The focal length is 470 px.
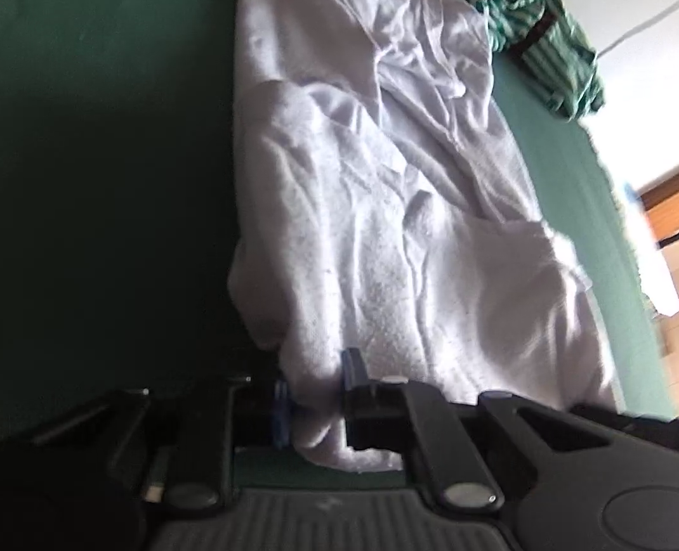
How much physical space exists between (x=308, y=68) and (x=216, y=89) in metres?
0.05

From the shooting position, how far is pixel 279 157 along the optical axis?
17.1 centimetres

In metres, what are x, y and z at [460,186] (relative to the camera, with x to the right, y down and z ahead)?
(0.079, -0.058, 0.297)

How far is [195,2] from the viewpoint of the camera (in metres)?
0.24

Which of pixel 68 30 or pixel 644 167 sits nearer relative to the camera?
pixel 68 30

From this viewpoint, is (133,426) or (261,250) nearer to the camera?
(133,426)

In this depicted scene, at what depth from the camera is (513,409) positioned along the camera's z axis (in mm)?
90

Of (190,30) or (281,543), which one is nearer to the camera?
(281,543)

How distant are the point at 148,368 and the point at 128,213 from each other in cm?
6.1

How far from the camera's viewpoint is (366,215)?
210 millimetres

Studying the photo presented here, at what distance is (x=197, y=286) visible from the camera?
0.583ft

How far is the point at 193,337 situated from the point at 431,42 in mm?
271

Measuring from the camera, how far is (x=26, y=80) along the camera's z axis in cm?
15.7

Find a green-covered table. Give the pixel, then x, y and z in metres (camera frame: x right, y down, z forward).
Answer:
(20,89), at (-0.135, -0.077, 0.155)

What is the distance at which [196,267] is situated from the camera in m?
0.18

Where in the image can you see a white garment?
(381,176)

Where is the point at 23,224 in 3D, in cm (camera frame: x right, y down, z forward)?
(-11.3, -1.7, 14.0)

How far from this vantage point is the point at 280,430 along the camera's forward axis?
0.10 m

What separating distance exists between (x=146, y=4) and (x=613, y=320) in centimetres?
48.3
